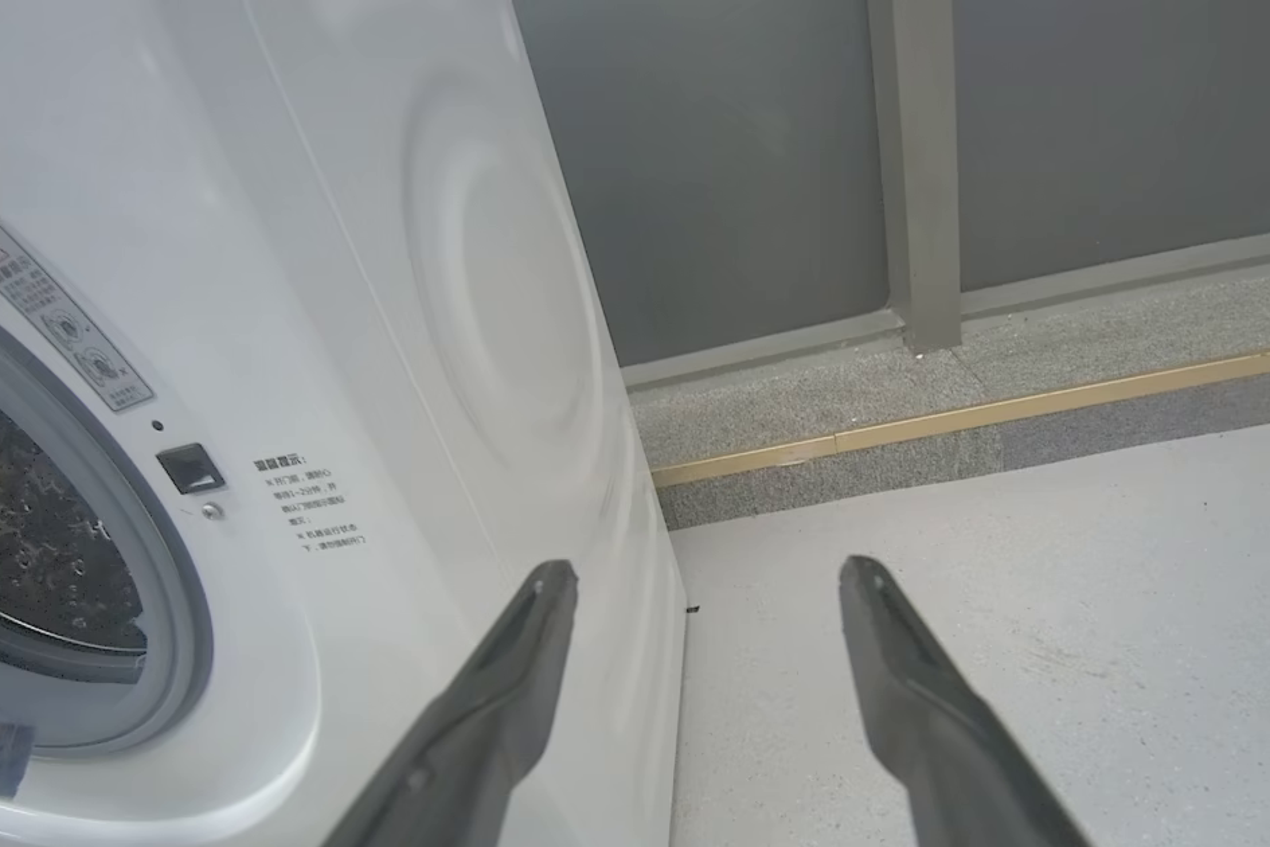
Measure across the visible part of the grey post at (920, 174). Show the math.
Actual span ≈ 10.5 cm
Edges: (882, 176), (956, 173)
Span in the image = √((956 - 882)² + (176 - 173)²) = 74 px
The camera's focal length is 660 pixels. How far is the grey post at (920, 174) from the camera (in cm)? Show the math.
Distance = focal length · actual span / span in the image = 660 · 10.5 / 74 = 93.6 cm
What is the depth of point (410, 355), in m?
0.305
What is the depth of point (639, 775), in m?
0.521
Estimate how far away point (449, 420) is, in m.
0.329
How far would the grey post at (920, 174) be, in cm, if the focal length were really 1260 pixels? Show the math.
Distance = focal length · actual span / span in the image = 1260 · 10.5 / 74 = 178.8 cm
